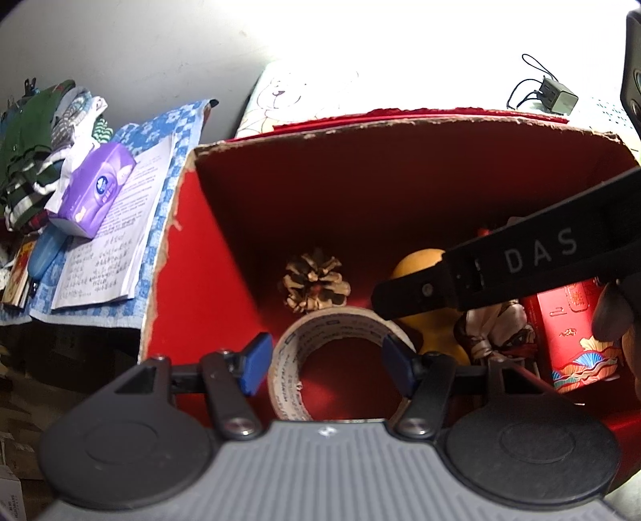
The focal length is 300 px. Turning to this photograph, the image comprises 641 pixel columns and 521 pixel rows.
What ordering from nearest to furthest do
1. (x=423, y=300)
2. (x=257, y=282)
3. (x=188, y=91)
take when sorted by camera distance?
(x=423, y=300) → (x=257, y=282) → (x=188, y=91)

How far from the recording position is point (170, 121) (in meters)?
0.45

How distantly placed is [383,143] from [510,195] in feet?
0.36

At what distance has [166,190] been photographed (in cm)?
35.8

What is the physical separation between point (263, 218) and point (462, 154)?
5.57 inches

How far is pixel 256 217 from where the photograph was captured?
20.6cm

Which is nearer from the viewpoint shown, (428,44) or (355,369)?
(355,369)

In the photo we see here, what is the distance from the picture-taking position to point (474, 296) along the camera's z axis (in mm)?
81

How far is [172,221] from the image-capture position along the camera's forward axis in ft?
0.43

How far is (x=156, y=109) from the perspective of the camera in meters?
0.54

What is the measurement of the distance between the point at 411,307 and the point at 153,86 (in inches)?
27.12

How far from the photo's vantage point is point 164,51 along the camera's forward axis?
16.23 inches

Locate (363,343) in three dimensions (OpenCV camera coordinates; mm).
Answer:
(25, 58, 216)

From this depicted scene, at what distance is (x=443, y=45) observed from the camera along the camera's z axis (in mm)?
429

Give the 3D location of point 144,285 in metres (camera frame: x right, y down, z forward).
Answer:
(-0.216, 0.023, 0.299)

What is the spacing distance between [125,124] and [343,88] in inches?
22.03

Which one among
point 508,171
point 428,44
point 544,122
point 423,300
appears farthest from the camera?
point 428,44

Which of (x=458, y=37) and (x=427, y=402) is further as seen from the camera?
(x=458, y=37)

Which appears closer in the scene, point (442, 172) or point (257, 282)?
point (442, 172)

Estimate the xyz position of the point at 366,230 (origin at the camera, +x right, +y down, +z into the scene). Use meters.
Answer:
(0.028, -0.027, 0.226)

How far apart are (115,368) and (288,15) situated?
4.627 ft

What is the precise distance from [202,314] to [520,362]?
19.0 centimetres

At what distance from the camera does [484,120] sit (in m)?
0.14
